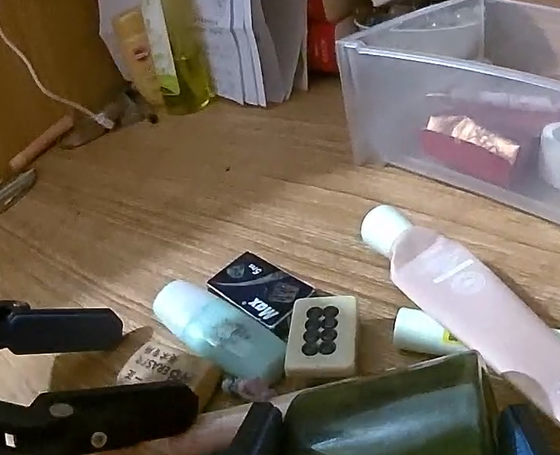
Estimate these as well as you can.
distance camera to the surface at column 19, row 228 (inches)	13.3
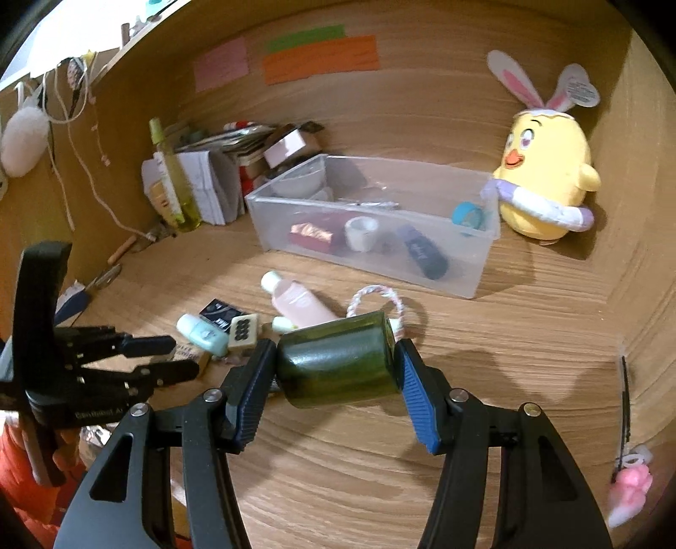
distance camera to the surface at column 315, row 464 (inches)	5.3
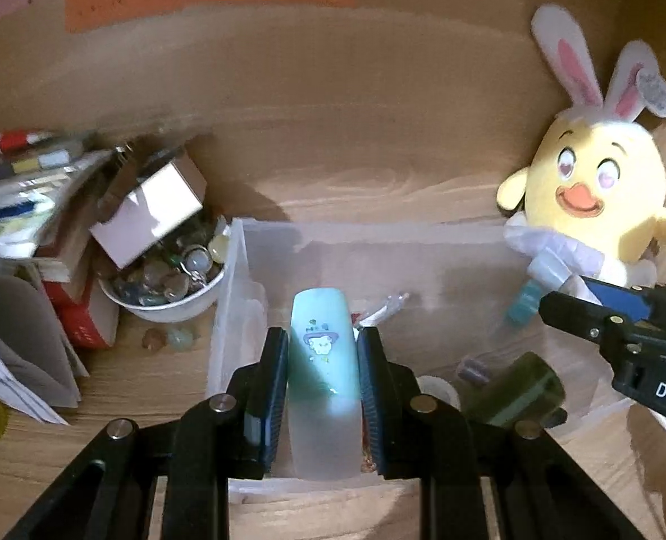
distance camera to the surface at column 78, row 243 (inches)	6.7
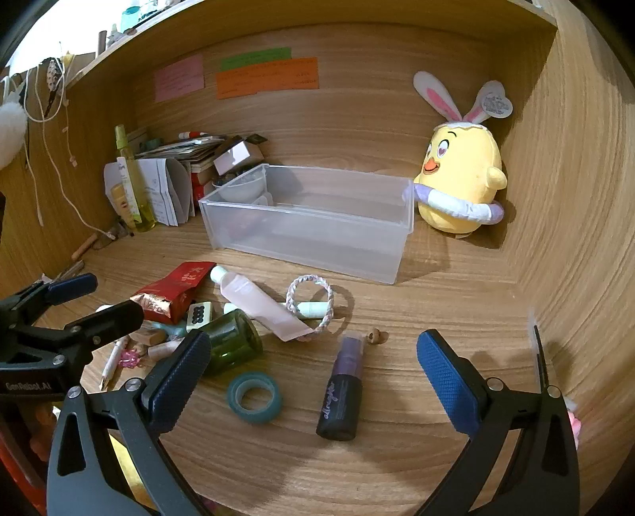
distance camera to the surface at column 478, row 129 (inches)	9.8
